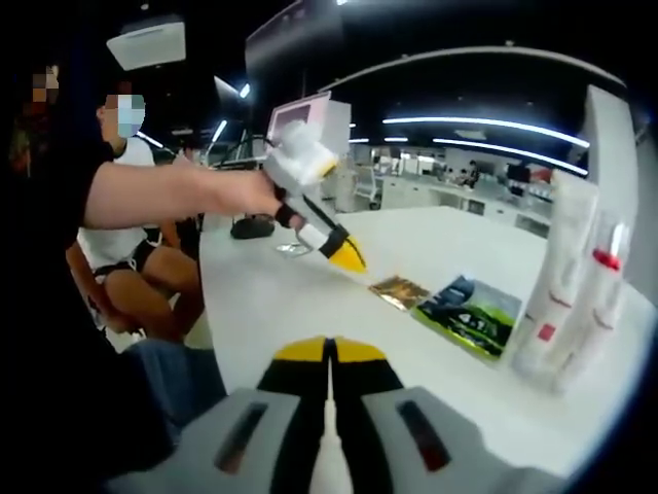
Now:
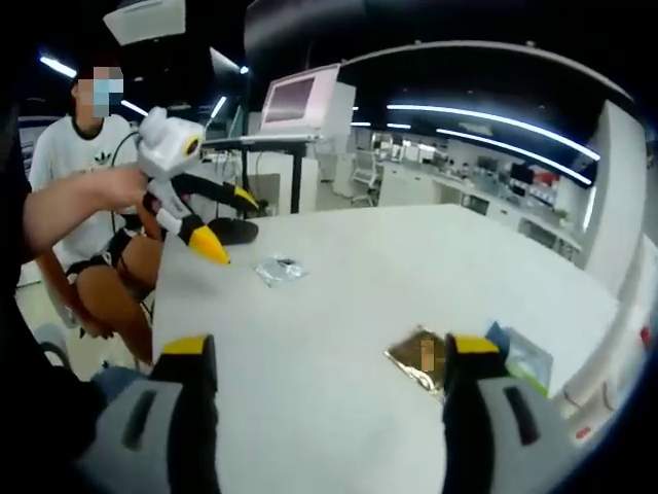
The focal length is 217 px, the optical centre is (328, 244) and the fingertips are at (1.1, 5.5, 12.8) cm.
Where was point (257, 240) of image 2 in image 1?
[274, 234]
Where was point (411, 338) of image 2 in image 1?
[390, 281]
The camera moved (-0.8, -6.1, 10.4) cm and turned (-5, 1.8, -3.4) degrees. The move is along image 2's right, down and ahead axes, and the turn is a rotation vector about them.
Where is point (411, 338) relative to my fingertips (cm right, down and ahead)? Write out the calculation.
Same point in image 1: (390, 281)
Lens distortion: too large to triangulate
Depth by eye: about 19.1 cm
Right of the camera: about 8.4 cm
Down from the camera: about 9.4 cm
Offset = (right, down, depth) - fingertips = (8.4, 9.4, 19.1) - (1.1, 5.5, 12.8) = (7.3, 3.9, 6.3) cm
Is that point where the fingertips would close? no
